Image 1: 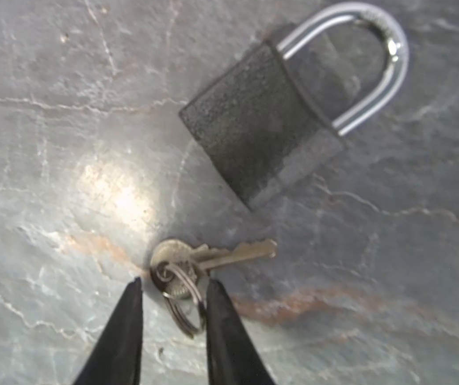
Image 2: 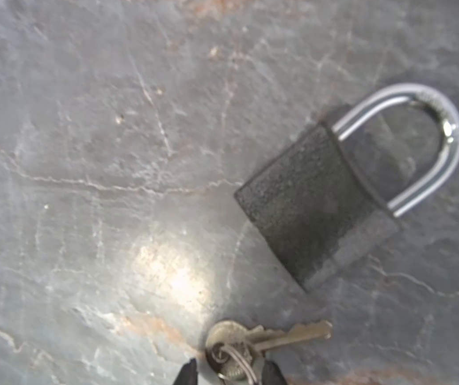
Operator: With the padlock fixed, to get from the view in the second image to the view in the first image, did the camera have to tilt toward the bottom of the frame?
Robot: yes
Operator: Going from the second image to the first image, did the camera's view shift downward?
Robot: yes
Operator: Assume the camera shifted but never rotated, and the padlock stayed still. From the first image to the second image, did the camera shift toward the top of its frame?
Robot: yes
